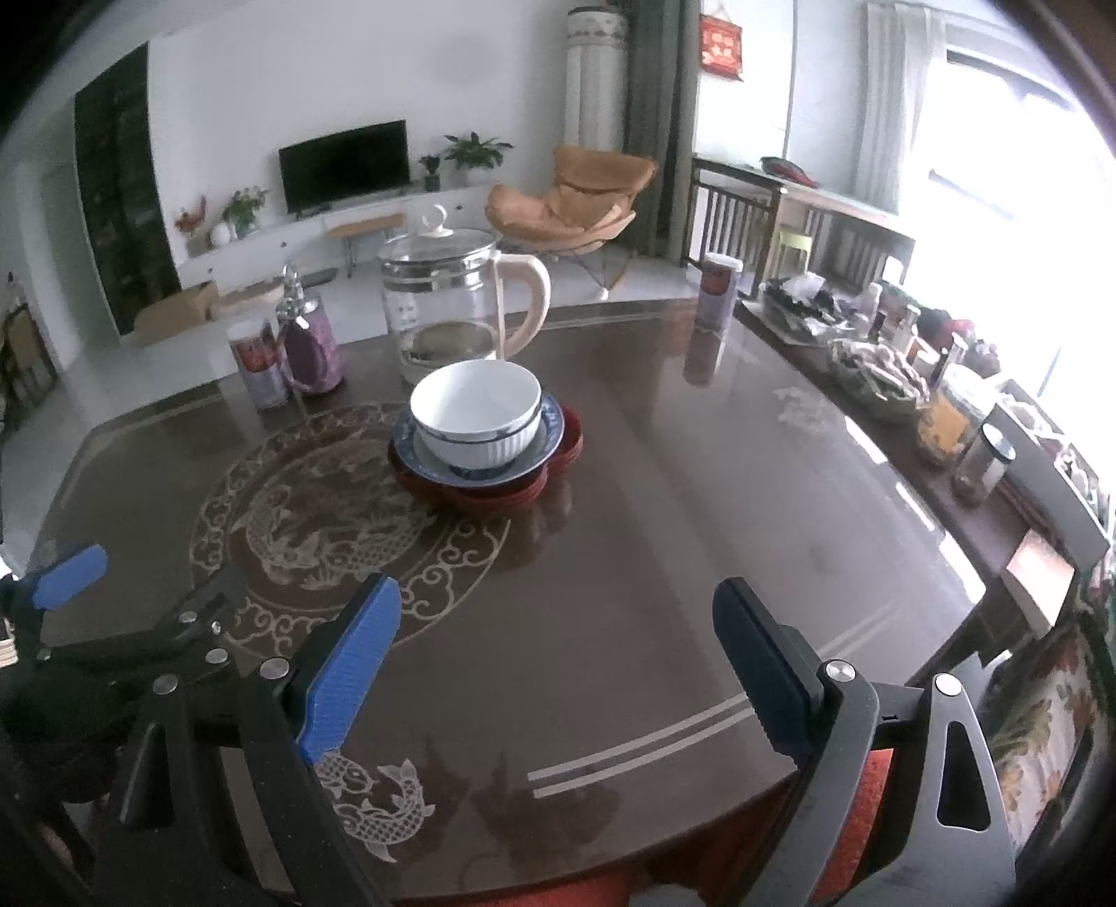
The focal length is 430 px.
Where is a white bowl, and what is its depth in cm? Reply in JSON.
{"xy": [474, 398], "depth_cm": 36.3}
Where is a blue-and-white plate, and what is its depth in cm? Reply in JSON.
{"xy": [412, 448], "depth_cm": 36.1}
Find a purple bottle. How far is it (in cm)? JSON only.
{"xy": [307, 341], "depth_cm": 45.6}
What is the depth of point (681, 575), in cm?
34.5
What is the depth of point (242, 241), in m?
2.012
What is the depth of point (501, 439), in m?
0.337
